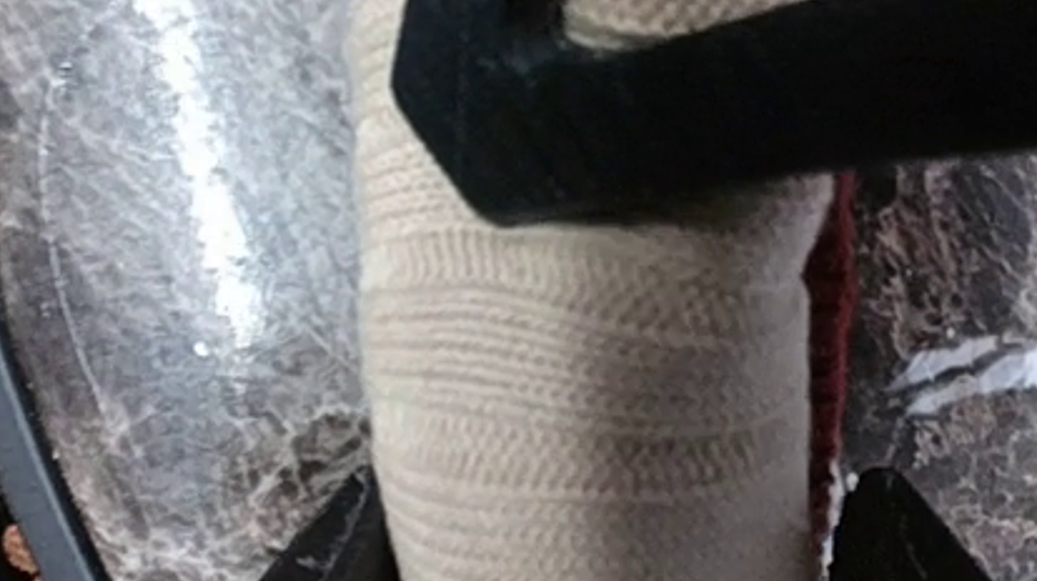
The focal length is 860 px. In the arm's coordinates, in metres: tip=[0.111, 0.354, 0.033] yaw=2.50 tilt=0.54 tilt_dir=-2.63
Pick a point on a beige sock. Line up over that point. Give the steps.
Beige sock: pixel (592, 409)
Spot straight below the gripper: (625, 523)
Error right in the image ≈ -0.006 m
Error up in the image ≈ 0.018 m
Image right, in the arm's axes = (cos(yaw), sin(yaw)) = (cos(2.50), sin(2.50)) = (-0.801, 0.598)
Image up, in the arm's axes = (-sin(yaw), cos(yaw)) = (-0.598, -0.801)
Move = error right × image right + error up × image up = -0.006 × (-0.801, 0.598) + 0.018 × (-0.598, -0.801) = (-0.006, -0.018) m
Goal = tip + move = (0.111, 0.354) + (-0.006, -0.018) = (0.105, 0.336) m
Distance to move = √((-0.006)² + (-0.018)²) = 0.019 m
Lined up before the move (within 0.02 m)? 0.019 < 0.02, so yes
